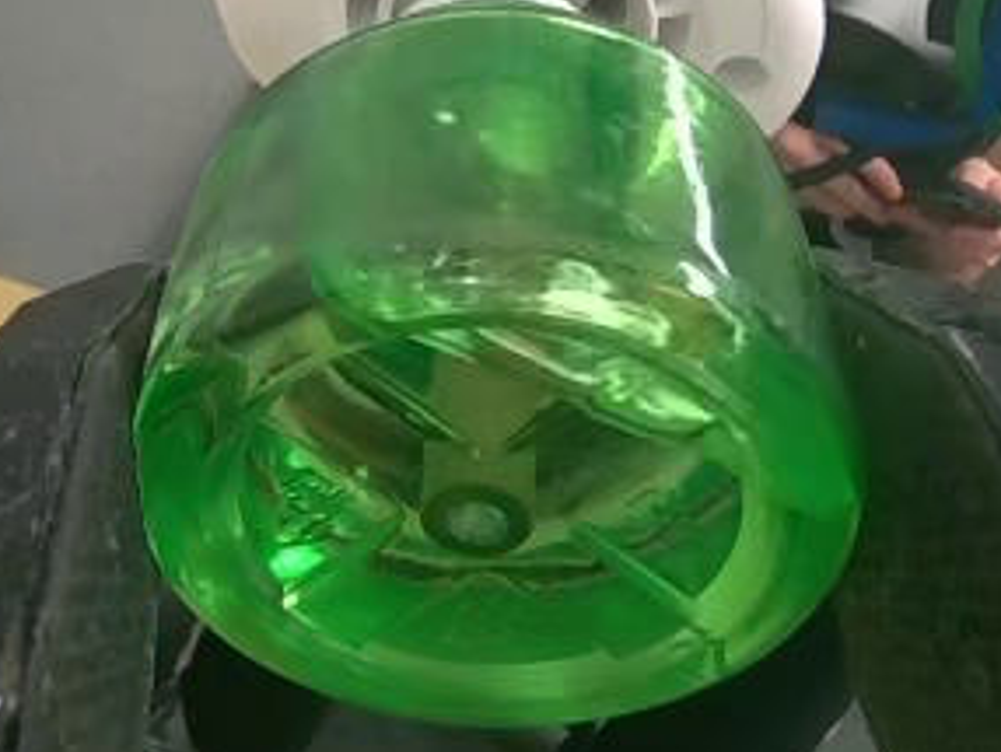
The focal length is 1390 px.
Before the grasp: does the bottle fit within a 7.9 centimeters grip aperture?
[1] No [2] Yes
2

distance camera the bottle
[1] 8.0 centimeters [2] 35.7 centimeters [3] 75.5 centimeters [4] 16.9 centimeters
1

